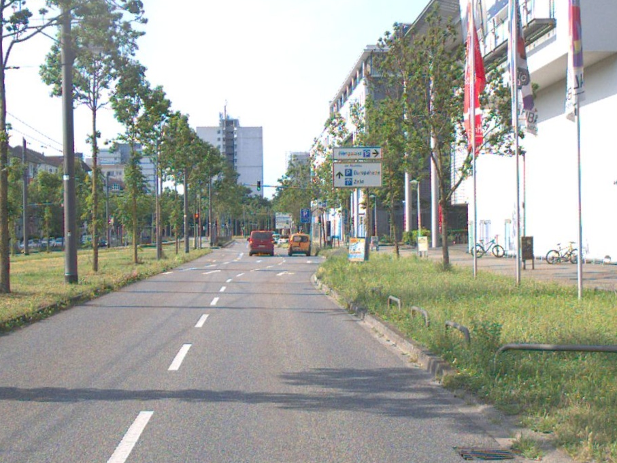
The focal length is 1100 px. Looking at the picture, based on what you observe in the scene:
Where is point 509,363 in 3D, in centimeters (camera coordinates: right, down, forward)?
(207, 130, 1139)

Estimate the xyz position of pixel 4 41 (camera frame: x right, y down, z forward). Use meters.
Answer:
(-6.57, -3.91, 23.60)

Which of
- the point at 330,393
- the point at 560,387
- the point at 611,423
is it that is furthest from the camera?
the point at 330,393

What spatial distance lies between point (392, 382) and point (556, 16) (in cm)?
3754

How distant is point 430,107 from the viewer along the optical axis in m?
36.8

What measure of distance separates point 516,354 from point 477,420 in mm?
3623

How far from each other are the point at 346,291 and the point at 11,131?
350 inches

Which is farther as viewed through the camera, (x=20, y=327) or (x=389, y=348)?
(x=20, y=327)

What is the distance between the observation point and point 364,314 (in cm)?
2087

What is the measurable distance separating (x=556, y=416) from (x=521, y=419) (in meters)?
0.29

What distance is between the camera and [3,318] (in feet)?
58.0

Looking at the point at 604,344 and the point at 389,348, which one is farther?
the point at 389,348

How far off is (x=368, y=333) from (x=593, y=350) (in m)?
7.18

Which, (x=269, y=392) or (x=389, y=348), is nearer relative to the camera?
(x=269, y=392)

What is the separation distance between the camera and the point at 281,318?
20978 millimetres

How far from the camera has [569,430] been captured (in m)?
8.50

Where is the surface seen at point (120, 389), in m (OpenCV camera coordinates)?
(-1.89, 1.51, 11.02)

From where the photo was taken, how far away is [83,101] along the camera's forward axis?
119ft

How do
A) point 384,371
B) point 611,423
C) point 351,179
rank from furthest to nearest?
point 351,179, point 384,371, point 611,423

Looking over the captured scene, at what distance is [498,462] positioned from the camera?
7.69 meters

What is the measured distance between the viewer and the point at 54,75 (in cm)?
3625

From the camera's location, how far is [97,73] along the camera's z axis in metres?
35.8

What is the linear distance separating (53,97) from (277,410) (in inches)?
1086
